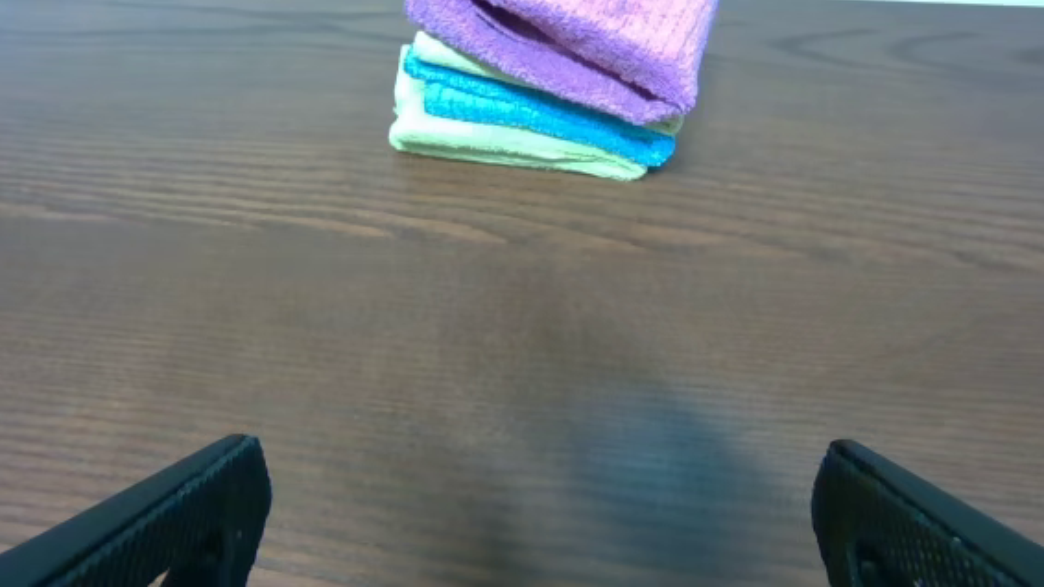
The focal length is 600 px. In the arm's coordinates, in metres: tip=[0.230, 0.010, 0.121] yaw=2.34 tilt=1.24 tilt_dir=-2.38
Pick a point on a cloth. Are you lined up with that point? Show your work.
Cloth: pixel (574, 2)
Going straight down, the gripper lands: below the picture
Offset right in the picture ≈ 0.020 m
Offset up in the picture ≈ 0.265 m
Picture right, in the arm's axes = (cos(yaw), sin(yaw)) = (cos(2.34), sin(2.34)) = (-0.696, 0.718)
Picture up, in the arm's axes = (-sin(yaw), cos(yaw)) = (-0.718, -0.696)
Move = offset right × picture right + offset up × picture up = 0.020 × (-0.696, 0.718) + 0.265 × (-0.718, -0.696) = (-0.204, -0.170) m
Goal = tip + move = (0.230, 0.010) + (-0.204, -0.170) = (0.026, -0.160) m
Distance to move = √((-0.204)² + (-0.170)²) = 0.266 m
Lined up (within 0.02 m)? 0.266 ≥ 0.02, so no
